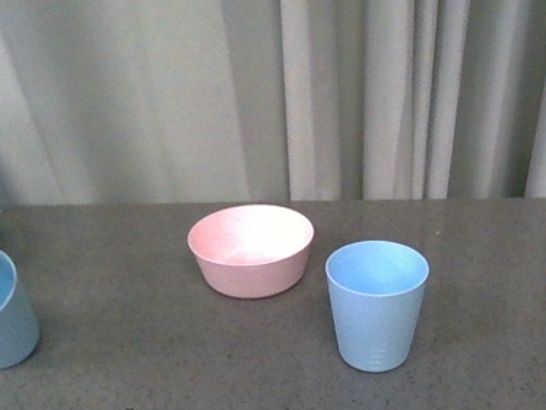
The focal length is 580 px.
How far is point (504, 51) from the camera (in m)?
0.64
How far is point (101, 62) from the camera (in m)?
0.65
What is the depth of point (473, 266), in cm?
59.4
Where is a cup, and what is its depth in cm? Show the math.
Position in the image: (377, 277)
Endpoints: (377, 241), (377, 371)
Apparent size = 371 - 241 = 130 px
Physical size ~ 10.3 cm
Distance from the camera = focal length * physical size / apparent size = 580 * 10.3 / 130 = 46.0 cm
